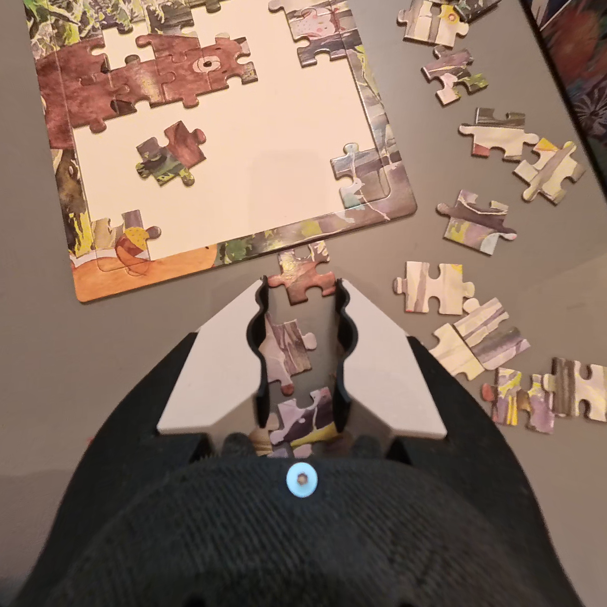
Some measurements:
The depth of pixel (x=144, y=31) is 18 cm.
From the lens, pixel (x=497, y=391) is about 15 cm away.
Pixel (x=7, y=358) is at a depth of 15 cm.
Between pixel (x=450, y=127) and pixel (x=205, y=376), the lens is nearest to pixel (x=205, y=376).
